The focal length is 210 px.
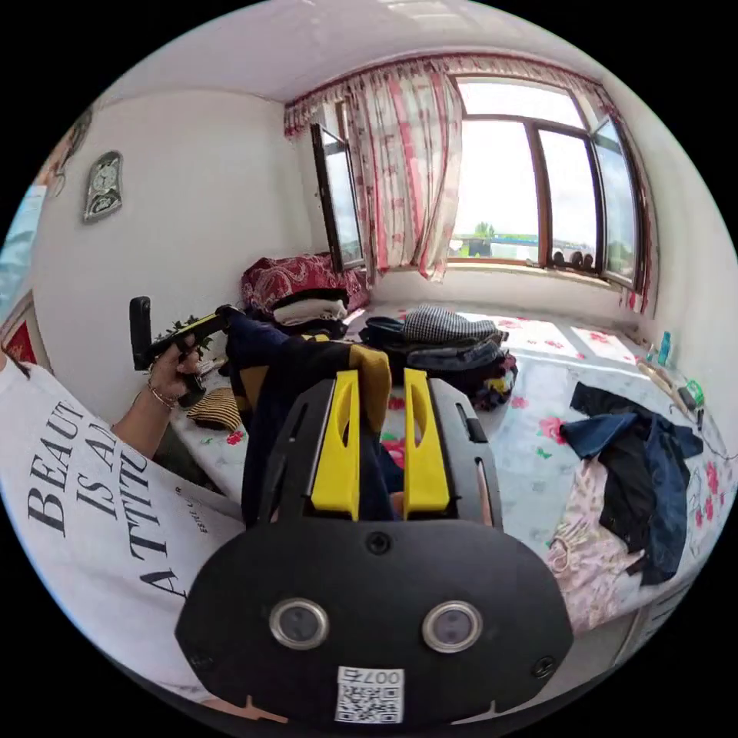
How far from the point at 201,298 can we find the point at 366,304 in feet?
4.796

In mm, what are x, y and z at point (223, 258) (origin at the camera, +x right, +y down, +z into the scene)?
(-1105, -892, 1276)

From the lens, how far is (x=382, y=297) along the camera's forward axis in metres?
2.022

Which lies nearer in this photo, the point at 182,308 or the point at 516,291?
the point at 182,308

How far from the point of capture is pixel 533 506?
36.4 centimetres

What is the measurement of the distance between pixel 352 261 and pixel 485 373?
1667 millimetres

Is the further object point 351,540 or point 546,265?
point 546,265

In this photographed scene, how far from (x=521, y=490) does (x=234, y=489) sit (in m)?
0.799

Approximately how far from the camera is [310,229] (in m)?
1.950

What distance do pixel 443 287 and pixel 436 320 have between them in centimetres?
117.7

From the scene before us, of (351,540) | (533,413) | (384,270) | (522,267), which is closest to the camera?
(351,540)

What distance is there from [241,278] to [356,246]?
108.1 centimetres

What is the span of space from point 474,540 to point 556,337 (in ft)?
5.292

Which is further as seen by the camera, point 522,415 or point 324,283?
point 324,283

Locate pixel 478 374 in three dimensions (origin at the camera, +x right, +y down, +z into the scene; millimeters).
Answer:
(369, -3, 661)

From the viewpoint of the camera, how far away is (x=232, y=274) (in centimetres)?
138.4

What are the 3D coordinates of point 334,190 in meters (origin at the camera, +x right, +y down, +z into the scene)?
(-0.286, -1.557, 1.397)

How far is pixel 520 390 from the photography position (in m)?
0.729

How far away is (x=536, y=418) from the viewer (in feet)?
1.949

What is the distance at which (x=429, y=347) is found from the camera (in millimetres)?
742

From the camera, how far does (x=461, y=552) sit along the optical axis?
0.131 feet

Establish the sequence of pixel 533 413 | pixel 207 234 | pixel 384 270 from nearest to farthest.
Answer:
pixel 533 413, pixel 207 234, pixel 384 270

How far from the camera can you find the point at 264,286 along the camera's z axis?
1.363 m
